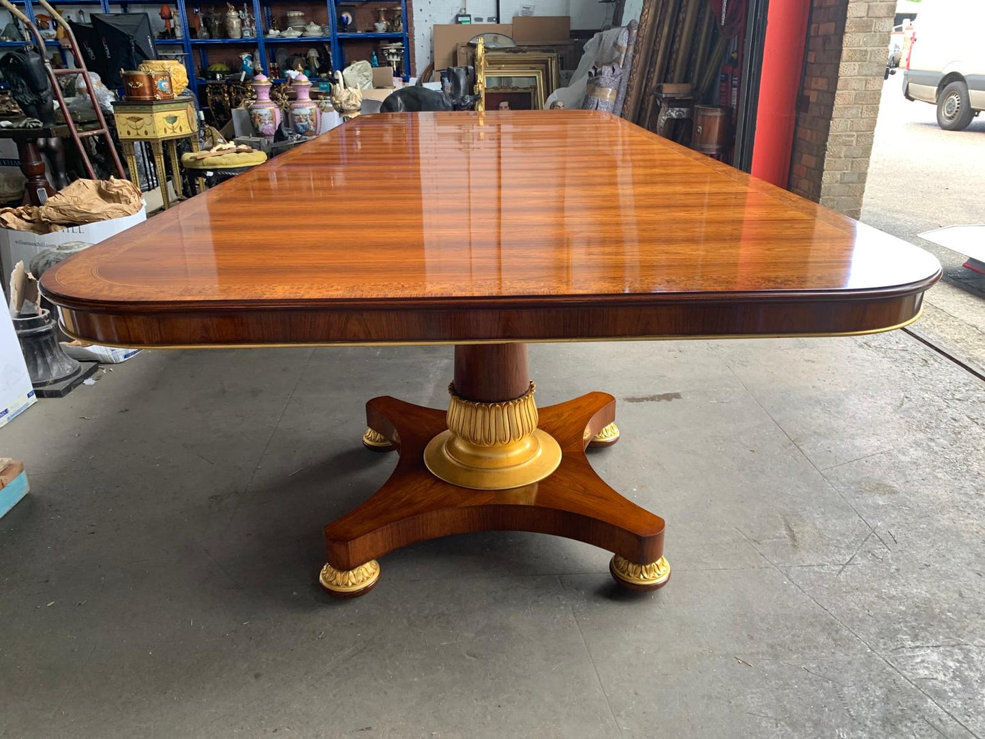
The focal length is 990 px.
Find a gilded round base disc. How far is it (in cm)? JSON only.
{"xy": [493, 474], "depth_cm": 214.8}
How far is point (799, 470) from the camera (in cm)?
241.6
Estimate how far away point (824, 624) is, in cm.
191.7
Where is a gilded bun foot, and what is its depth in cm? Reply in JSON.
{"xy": [639, 573], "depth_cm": 199.5}
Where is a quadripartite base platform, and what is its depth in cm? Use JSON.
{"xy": [493, 506], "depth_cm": 207.7}
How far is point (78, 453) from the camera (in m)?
2.550
